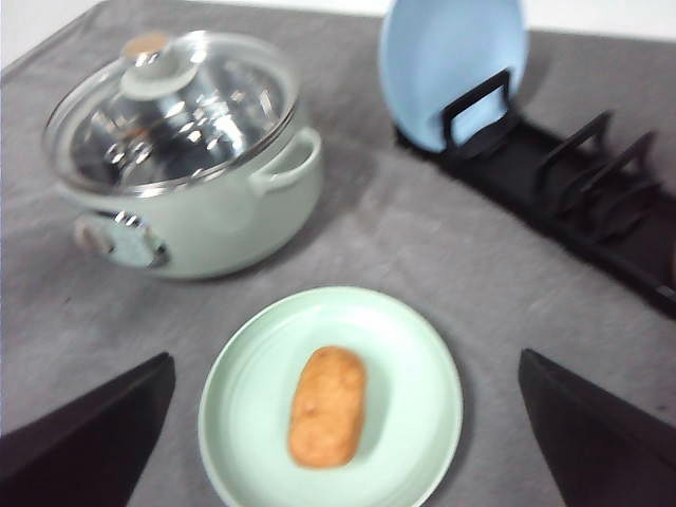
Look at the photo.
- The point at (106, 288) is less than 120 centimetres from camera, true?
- Yes
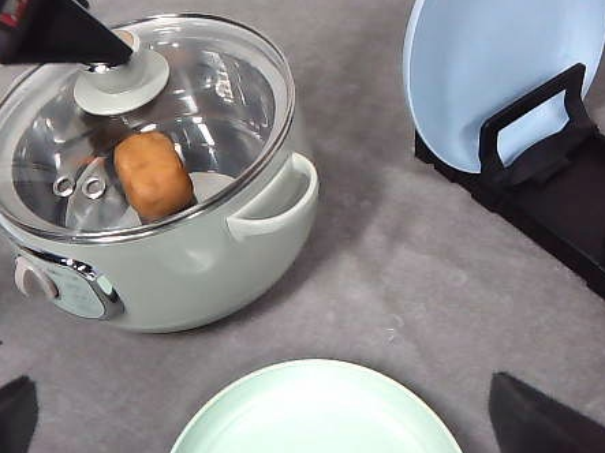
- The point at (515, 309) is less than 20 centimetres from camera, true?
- No
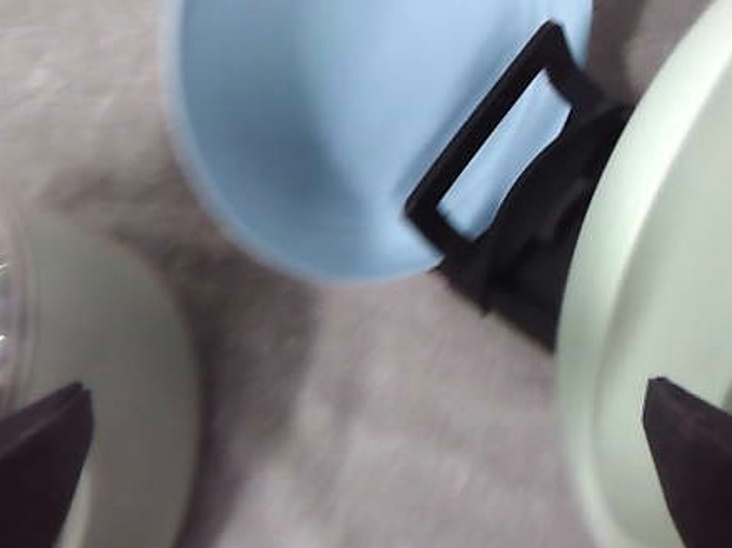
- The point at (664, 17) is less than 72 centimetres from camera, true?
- Yes
